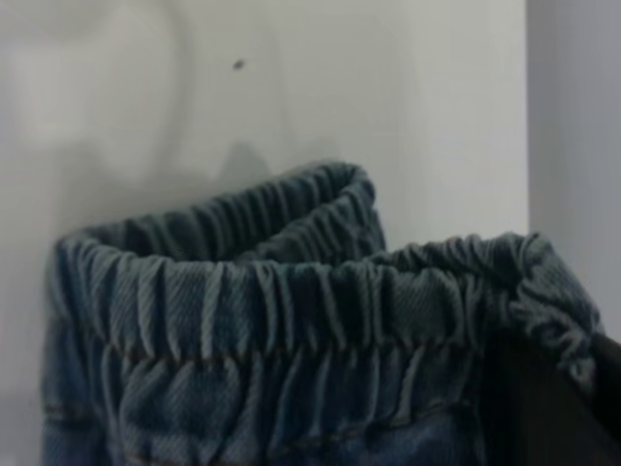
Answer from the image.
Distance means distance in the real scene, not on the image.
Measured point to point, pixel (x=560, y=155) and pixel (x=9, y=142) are 0.412m apart.
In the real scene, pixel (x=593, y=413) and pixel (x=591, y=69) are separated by 0.387m, point to point.
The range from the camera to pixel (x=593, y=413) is 0.096m.
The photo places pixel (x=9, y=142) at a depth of 0.142m.
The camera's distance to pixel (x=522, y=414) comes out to 0.094m.
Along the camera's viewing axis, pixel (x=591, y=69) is 0.421m out.
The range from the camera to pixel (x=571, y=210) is 0.473m.
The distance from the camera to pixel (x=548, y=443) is 0.086m.
